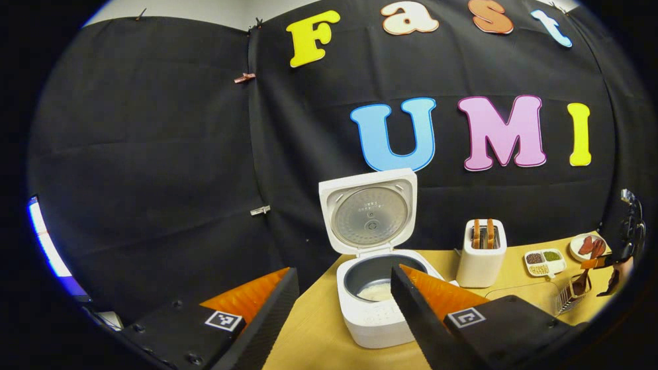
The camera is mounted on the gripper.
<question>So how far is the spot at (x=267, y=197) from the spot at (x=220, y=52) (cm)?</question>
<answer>I get 88 cm.</answer>
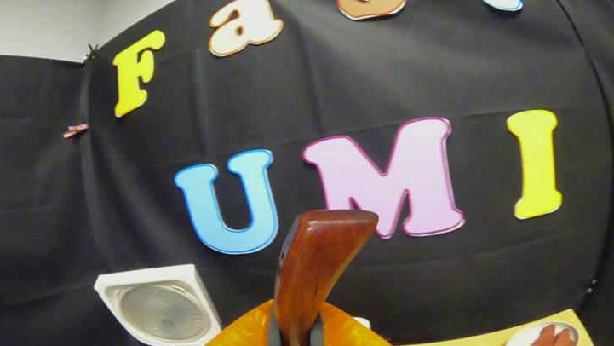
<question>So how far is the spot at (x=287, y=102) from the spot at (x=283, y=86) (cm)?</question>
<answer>I get 6 cm.</answer>
